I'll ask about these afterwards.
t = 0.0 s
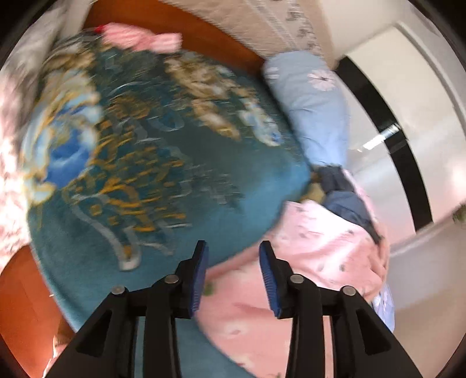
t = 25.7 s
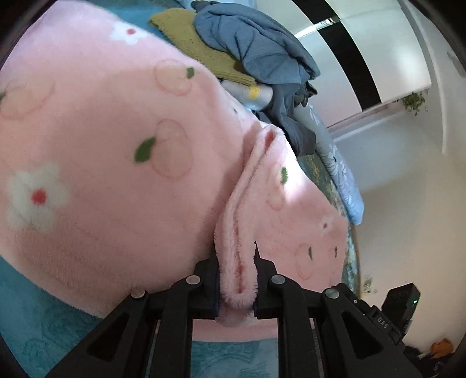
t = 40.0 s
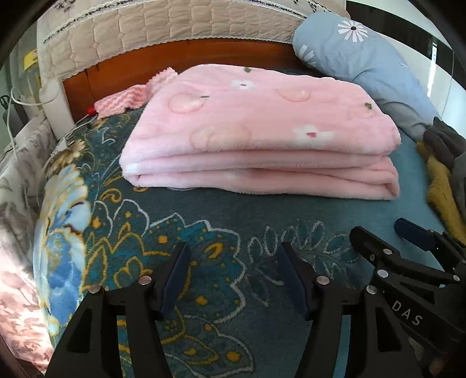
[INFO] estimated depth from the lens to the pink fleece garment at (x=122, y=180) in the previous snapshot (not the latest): 8.1 cm.
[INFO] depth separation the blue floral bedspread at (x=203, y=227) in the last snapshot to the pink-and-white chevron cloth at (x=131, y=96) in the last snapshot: 15.2 cm.
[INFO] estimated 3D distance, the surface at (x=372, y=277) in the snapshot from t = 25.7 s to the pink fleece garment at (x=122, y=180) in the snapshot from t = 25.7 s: 223.1 cm.
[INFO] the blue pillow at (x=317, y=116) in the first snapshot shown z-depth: 63.0 cm.
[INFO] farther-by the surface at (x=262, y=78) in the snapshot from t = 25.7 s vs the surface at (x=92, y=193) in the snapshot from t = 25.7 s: 14.3 cm.
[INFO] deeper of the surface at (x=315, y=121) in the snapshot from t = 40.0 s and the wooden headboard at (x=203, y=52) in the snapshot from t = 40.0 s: The wooden headboard at (x=203, y=52) in the snapshot from t = 40.0 s.
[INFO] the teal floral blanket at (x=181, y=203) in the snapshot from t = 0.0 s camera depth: 19.3 cm.
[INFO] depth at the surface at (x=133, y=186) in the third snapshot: 16.2 cm.
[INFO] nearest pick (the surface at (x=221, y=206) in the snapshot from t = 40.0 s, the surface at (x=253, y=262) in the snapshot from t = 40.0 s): The surface at (x=253, y=262) in the snapshot from t = 40.0 s.
